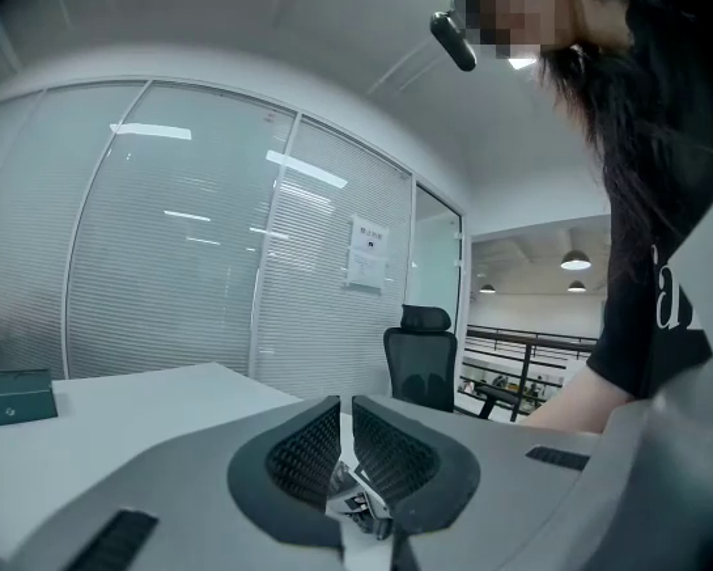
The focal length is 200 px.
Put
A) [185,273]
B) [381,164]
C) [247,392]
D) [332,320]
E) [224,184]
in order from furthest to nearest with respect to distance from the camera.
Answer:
1. [381,164]
2. [332,320]
3. [224,184]
4. [185,273]
5. [247,392]

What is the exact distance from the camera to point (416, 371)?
3.307 ft

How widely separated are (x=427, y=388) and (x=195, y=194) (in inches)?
62.74

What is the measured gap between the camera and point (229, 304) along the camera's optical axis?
2.859 feet

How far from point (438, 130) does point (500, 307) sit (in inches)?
192.17

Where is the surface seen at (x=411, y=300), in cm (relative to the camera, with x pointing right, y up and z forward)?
(45.3, -12.1, 160.1)

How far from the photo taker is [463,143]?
7.499 feet

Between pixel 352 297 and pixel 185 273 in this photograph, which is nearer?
pixel 185 273

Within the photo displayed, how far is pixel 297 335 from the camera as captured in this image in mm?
1066

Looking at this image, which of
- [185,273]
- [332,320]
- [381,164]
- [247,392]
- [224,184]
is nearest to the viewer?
[247,392]

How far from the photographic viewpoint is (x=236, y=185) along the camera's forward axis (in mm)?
889

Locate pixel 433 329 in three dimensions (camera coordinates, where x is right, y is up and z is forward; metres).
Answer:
(0.461, -0.255, 1.120)

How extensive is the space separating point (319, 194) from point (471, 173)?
7.228ft

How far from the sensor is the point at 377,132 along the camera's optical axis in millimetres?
1445

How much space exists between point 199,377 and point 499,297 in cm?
642.6

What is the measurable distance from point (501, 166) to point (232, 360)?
3.111 meters

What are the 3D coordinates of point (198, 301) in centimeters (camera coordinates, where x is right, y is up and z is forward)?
(-76.0, -6.7, 78.5)

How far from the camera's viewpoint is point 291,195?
106.1 cm

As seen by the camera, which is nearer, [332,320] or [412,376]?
[412,376]

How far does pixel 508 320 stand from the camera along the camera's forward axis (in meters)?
4.648

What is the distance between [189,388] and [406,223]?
1.671 metres

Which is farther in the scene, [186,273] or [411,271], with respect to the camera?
[411,271]

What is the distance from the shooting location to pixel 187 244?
0.761 metres
